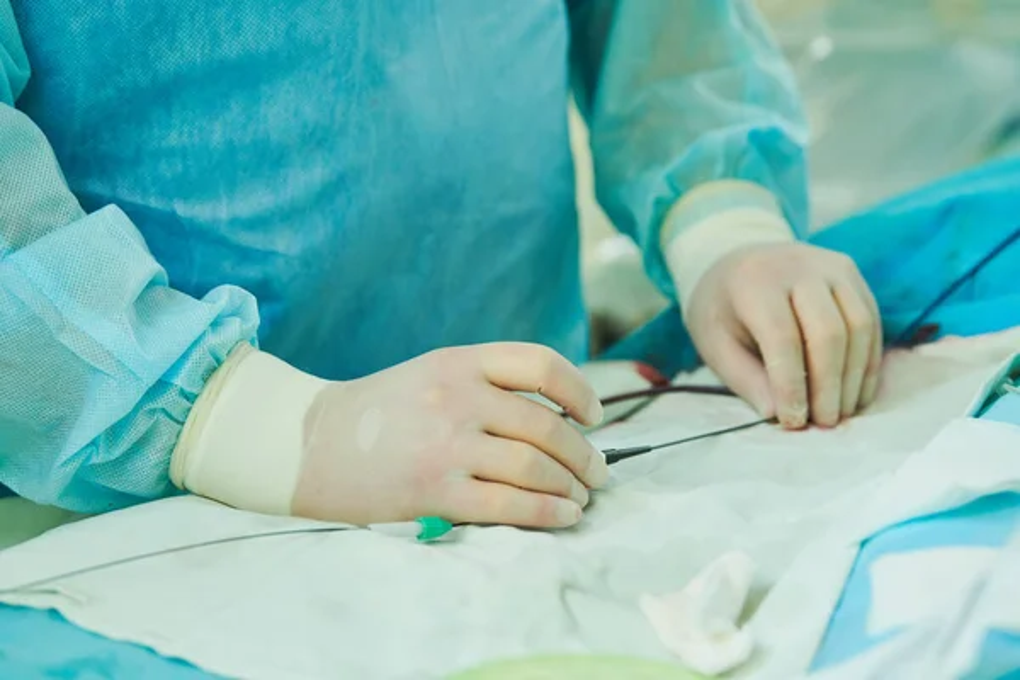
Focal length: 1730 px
How far does the white surgical glove at pixel (396, 439) lie from the point of view of this shot?
Answer:
About 85.4 cm from the camera.
